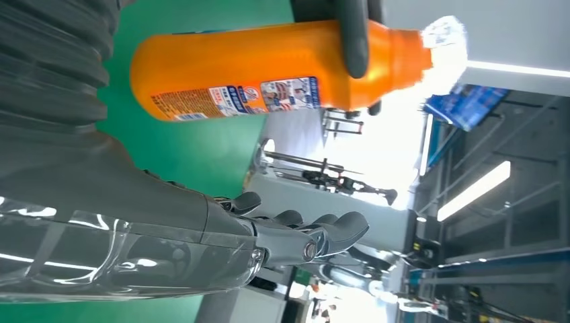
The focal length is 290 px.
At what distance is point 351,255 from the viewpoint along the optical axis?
1.592m
